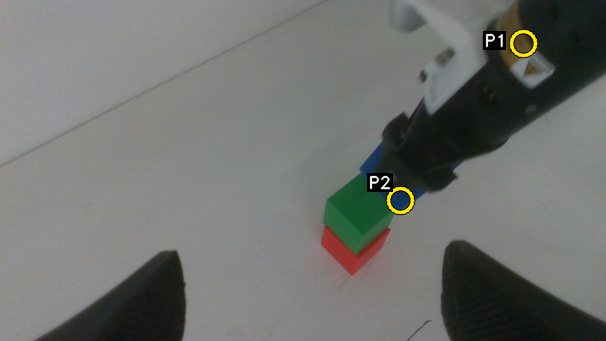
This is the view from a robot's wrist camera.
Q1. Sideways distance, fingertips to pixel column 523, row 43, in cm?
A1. right 9.8 centimetres

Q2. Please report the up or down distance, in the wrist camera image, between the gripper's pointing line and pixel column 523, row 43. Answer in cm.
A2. up 5.2 centimetres

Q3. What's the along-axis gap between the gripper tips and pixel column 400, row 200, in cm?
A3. 20.1 centimetres

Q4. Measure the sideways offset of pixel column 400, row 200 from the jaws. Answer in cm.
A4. right 7.1 centimetres

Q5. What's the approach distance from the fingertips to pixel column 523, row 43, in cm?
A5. 10.6 centimetres

